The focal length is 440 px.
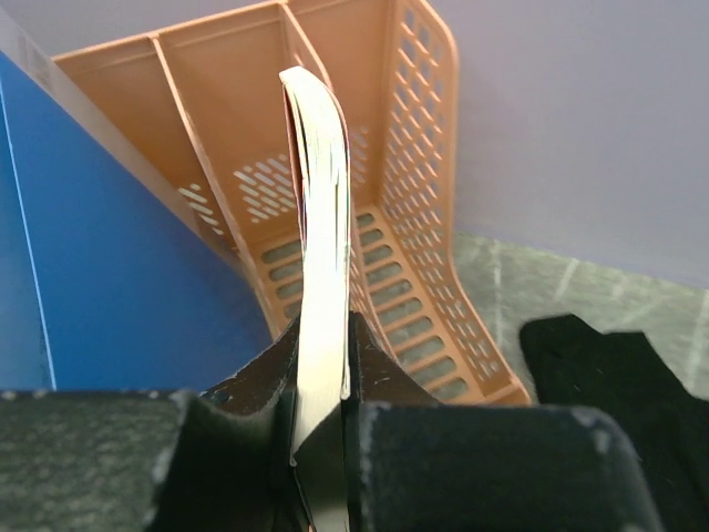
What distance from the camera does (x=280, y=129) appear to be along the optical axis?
35.9 cm

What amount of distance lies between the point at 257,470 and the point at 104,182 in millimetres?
219

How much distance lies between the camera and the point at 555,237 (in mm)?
482

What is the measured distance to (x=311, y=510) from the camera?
0.265 ft

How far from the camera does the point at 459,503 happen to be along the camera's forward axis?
0.029 metres

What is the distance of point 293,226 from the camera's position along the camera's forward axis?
0.489m

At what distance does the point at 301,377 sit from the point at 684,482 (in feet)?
1.429

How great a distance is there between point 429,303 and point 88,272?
0.349 m

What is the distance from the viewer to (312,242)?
0.335 feet

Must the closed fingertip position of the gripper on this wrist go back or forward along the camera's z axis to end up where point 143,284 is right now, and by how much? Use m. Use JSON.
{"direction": "forward", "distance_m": 0.069}

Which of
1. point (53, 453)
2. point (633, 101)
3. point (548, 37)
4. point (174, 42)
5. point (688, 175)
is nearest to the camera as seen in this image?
point (53, 453)

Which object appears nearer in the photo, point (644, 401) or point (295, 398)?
point (295, 398)

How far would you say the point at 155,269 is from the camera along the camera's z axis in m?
0.240

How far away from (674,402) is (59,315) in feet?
1.608

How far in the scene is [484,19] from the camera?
299 millimetres

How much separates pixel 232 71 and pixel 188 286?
0.489 feet

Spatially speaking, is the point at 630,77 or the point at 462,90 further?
the point at 462,90

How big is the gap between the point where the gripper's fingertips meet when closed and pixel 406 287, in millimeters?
334

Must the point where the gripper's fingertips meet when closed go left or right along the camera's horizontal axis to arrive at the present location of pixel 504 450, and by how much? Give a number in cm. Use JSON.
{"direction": "right", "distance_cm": 1.7}

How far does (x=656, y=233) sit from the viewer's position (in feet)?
1.420

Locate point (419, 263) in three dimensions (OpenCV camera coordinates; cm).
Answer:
(6.9, -0.6, 45.4)

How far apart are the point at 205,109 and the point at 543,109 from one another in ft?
0.860

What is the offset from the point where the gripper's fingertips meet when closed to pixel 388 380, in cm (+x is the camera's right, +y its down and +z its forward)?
(1.3, 0.4, -6.3)

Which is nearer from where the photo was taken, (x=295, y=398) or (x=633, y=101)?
(x=295, y=398)

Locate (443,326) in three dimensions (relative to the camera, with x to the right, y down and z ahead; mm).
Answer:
(95, 60, 455)

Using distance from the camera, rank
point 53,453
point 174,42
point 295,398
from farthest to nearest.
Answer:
point 174,42, point 295,398, point 53,453

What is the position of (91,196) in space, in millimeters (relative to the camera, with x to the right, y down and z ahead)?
(-123, -34, 203)
